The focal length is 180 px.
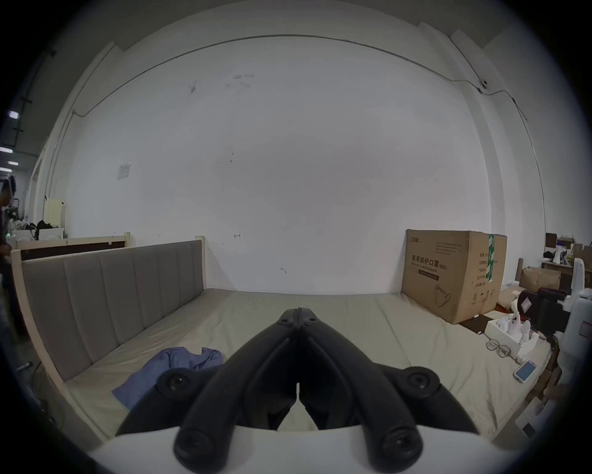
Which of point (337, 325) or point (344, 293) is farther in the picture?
point (344, 293)

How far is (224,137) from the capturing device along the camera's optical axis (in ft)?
3.77

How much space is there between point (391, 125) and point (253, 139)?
3.722ft

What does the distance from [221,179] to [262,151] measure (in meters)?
0.36

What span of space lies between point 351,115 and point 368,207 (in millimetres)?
767

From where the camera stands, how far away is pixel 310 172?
3.822 feet

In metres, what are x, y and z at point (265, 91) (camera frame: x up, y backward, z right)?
(1.236, -1.129, -0.256)

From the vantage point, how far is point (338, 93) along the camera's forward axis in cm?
113.0

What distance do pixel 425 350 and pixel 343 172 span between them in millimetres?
1157

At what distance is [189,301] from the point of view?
0.91 metres

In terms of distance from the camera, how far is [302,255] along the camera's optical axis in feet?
3.91

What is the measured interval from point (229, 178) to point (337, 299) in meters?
1.13

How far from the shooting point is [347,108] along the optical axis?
1137 millimetres

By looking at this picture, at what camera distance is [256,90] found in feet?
3.70

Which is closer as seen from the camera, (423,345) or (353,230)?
(423,345)

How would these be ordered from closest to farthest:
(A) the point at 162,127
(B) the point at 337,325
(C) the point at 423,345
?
1. (C) the point at 423,345
2. (B) the point at 337,325
3. (A) the point at 162,127

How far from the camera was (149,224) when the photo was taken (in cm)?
117.1

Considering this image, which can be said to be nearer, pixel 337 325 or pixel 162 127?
pixel 337 325

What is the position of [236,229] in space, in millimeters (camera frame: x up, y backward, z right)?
(58, -1182, -415)

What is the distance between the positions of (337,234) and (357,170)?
0.49m

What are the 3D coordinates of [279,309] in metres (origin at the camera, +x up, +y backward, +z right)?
(-0.400, -0.927, -0.095)

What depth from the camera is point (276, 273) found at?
119.6 centimetres

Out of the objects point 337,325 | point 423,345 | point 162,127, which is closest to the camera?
point 423,345
